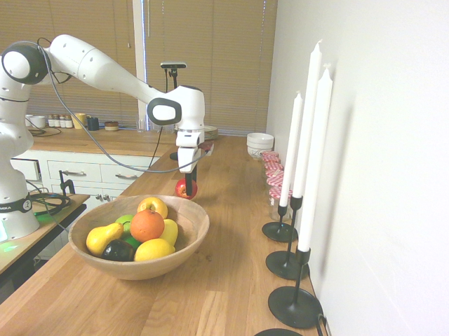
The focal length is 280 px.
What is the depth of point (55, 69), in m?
0.811
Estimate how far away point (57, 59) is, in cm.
78.6
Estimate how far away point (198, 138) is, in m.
0.848
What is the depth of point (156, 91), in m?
0.936
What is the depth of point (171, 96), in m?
0.830
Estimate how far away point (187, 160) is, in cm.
82.0
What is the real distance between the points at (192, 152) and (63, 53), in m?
0.456
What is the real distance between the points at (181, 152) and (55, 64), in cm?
44.0
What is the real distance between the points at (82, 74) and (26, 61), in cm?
13.5
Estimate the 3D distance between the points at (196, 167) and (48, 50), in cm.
54.9
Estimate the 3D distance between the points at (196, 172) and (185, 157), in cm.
15.1
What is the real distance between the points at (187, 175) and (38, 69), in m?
0.510
